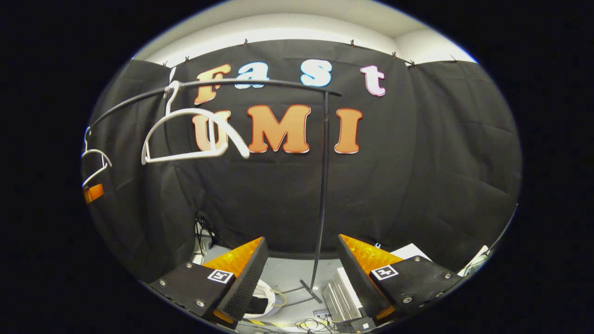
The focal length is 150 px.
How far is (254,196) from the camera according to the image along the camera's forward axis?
39.89 inches

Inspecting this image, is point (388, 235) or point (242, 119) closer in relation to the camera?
point (242, 119)

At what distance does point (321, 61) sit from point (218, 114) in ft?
2.66

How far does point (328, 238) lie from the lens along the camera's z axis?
110.5cm

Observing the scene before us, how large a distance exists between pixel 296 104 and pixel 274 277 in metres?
1.55

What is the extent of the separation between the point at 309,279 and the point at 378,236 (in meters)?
0.76

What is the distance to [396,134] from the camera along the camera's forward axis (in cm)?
82.2

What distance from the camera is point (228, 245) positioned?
4.005ft

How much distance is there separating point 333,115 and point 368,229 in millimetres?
1050

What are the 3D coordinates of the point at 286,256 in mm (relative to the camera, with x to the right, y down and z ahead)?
(-109, 938, 1194)

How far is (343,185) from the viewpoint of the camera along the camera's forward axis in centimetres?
95.3

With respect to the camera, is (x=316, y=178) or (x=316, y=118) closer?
(x=316, y=118)

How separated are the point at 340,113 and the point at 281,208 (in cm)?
83.5

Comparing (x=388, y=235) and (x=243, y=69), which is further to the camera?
(x=388, y=235)

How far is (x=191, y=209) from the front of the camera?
1.05 m

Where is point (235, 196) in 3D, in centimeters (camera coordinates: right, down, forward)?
(-46.8, 22.2, 102.3)

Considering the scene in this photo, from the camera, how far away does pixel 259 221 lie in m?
1.08

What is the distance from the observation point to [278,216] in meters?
1.06

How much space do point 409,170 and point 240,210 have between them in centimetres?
135.3

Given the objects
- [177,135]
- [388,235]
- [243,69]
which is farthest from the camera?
[388,235]

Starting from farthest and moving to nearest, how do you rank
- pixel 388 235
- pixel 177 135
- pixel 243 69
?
1. pixel 388 235
2. pixel 177 135
3. pixel 243 69

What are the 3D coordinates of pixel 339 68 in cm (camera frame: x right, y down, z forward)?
(28.1, -76.2, 72.2)

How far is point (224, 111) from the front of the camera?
2.702 ft
